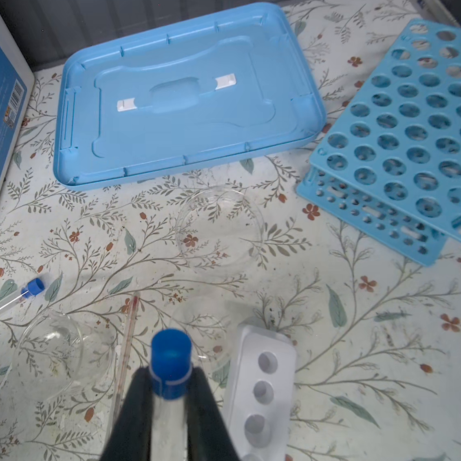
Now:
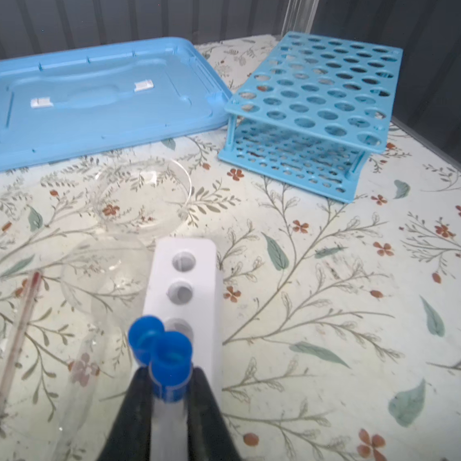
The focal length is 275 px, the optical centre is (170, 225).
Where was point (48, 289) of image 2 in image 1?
[144, 310]
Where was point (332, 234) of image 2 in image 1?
[399, 297]
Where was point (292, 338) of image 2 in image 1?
[335, 392]
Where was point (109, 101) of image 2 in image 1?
[190, 104]
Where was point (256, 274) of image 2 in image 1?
[313, 327]
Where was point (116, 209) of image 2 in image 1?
[195, 240]
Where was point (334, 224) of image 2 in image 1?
[404, 286]
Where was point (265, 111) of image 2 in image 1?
[354, 168]
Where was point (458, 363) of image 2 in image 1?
out of view
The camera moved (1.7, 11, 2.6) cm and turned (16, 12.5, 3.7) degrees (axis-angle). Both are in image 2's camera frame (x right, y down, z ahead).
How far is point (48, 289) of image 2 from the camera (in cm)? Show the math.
In image 1: (144, 310)
Lens distortion: small, but non-square pixels can throw off triangulation
Depth ≈ 20.6 cm
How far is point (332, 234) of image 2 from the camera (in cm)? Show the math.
In image 1: (399, 297)
Lens distortion: small
With the camera's turn undone = (399, 297) rotated by (-16, -12.5, -3.7) degrees = (335, 357)
Parallax in y = 357 - 234 = 123 px
Pixels from centre = 357 - 225 = 132 px
Depth = (focal length · move down - pixels from centre · move ahead) / parallax = (275 · 11 - 132 · 2.6) / 123 = (3025 - 343.2) / 123 = 2681.8 / 123 = 21.8 cm
